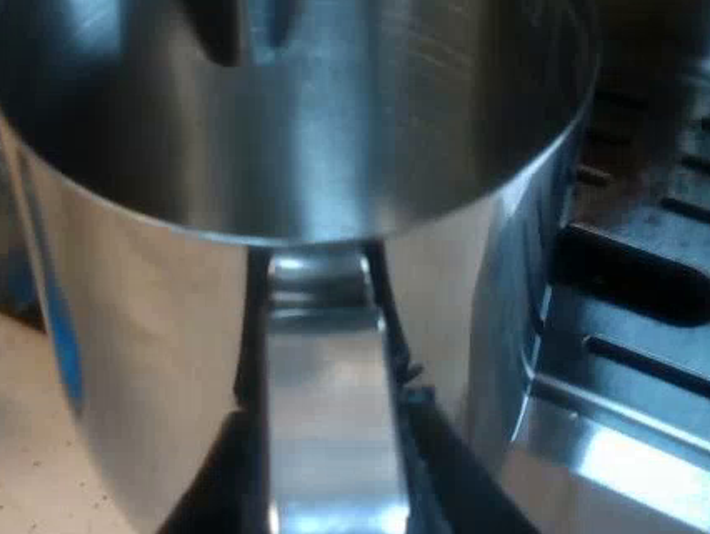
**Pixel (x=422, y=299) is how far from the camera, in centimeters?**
12.9 cm

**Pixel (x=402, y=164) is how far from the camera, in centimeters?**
20.2 cm

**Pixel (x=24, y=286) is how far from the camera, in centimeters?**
27.1 cm

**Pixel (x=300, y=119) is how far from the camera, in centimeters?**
19.7 cm

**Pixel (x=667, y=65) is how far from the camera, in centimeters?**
28.3 cm

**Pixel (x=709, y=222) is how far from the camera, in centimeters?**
24.7 cm

